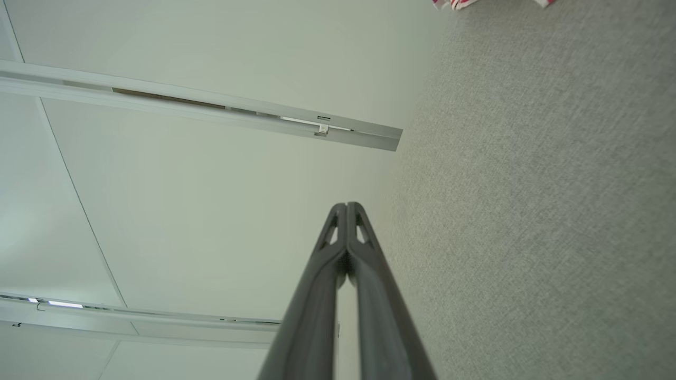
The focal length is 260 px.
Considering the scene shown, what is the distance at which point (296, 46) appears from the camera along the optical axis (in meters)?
0.623

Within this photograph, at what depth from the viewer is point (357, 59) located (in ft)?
2.118

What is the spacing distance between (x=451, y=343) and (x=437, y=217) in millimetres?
113

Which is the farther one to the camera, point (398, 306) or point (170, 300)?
point (170, 300)

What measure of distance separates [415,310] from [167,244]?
1.026 metres

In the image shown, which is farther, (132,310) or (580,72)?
(132,310)

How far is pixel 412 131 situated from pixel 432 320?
0.817 ft

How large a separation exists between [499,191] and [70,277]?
1.671 m

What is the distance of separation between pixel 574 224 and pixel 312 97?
0.644m

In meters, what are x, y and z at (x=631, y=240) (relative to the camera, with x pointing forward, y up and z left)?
(0.114, -0.023, -0.135)

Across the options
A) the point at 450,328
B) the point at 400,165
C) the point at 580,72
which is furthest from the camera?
the point at 400,165

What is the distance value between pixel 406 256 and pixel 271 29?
1.935 feet

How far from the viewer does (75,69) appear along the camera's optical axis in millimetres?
635

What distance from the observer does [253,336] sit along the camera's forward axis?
1.357 m

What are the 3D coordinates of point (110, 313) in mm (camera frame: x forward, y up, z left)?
(1270, -628, 1157)

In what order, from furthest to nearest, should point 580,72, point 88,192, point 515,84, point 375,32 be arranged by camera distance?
point 88,192
point 375,32
point 515,84
point 580,72

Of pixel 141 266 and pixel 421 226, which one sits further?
pixel 141 266

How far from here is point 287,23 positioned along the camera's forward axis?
1.959 ft

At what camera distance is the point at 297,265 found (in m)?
1.062

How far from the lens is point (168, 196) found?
86.6 centimetres

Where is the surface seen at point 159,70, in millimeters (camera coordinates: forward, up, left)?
(647, 303, 457)

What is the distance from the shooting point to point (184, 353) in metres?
1.291

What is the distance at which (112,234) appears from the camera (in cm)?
95.7
